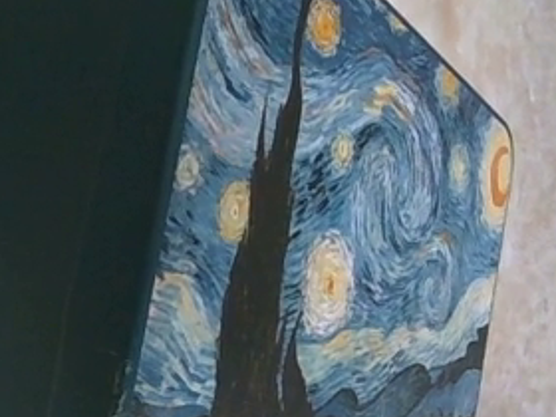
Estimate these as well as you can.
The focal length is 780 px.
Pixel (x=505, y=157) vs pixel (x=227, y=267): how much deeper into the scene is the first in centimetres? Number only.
12.7

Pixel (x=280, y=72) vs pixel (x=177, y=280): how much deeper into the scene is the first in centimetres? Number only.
2.2

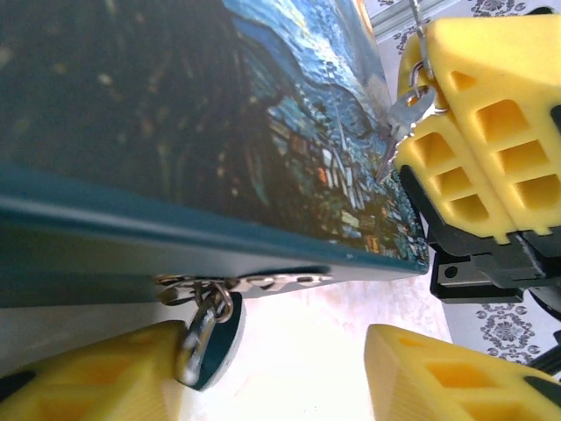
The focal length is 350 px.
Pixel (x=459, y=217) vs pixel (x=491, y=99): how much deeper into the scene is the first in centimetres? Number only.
2.6

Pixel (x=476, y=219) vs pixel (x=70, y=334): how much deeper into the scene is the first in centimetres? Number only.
2.1

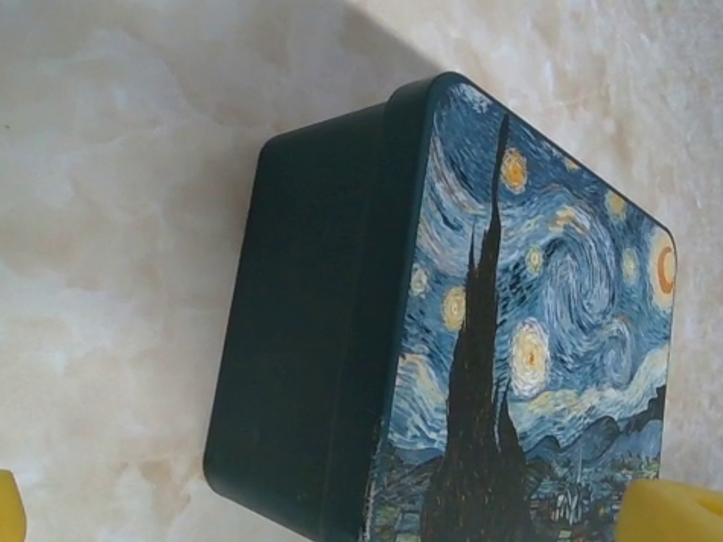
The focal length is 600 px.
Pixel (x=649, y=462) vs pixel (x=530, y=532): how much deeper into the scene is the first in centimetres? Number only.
6.5

